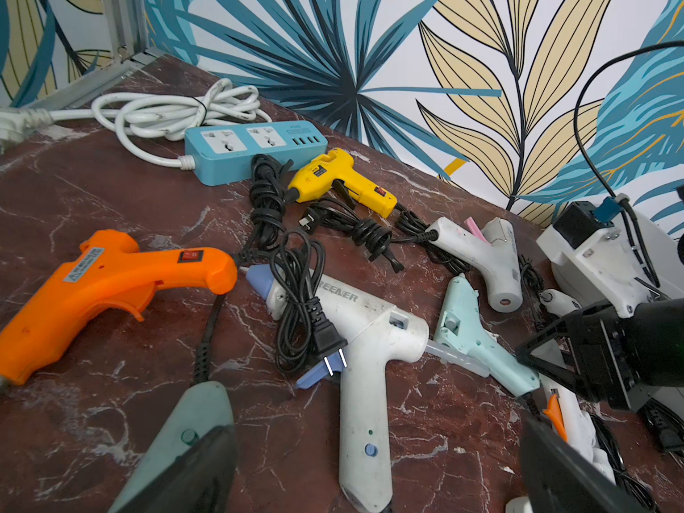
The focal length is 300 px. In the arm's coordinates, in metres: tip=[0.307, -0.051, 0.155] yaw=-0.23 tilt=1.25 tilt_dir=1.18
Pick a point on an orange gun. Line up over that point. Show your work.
Orange gun: pixel (115, 276)
Where the gripper would land: (279, 498)
Offset right in the picture ~ -0.136 m
Offset up in the picture ~ 0.102 m
Picture right, in the arm's axes = (cos(yaw), sin(yaw)) = (cos(-0.23), sin(-0.23)) = (0.974, -0.228)
Picture up, in the arm's axes = (-sin(yaw), cos(yaw)) = (0.228, 0.974)
Move = offset right * picture right + offset up * picture up = -0.136 * (0.974, -0.228) + 0.102 * (0.228, 0.974) = (-0.109, 0.130) m
Target = tip + move = (0.307, -0.051) + (-0.109, 0.130) = (0.198, 0.079) m
Length of the move = sqrt((-0.109)**2 + 0.130**2) = 0.170 m
Lined up before moving (within 0.02 m)? 0.170 >= 0.02, so no
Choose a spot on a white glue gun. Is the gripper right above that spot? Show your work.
White glue gun: pixel (385, 333)
Where the gripper would land: (279, 498)
Offset right in the picture ~ 0.057 m
Offset up in the picture ~ 0.104 m
Picture right, in the arm's axes = (cos(yaw), sin(yaw)) = (cos(-0.23), sin(-0.23)) = (0.974, -0.228)
Picture up, in the arm's axes = (-sin(yaw), cos(yaw)) = (0.228, 0.974)
Move = offset right * picture right + offset up * picture up = 0.057 * (0.974, -0.228) + 0.104 * (0.228, 0.974) = (0.079, 0.088) m
Target = tip + move = (0.307, -0.051) + (0.079, 0.088) = (0.386, 0.037) m
Length of the move = sqrt(0.079**2 + 0.088**2) = 0.118 m
Lined up (within 0.02 m)? 0.118 >= 0.02, so no
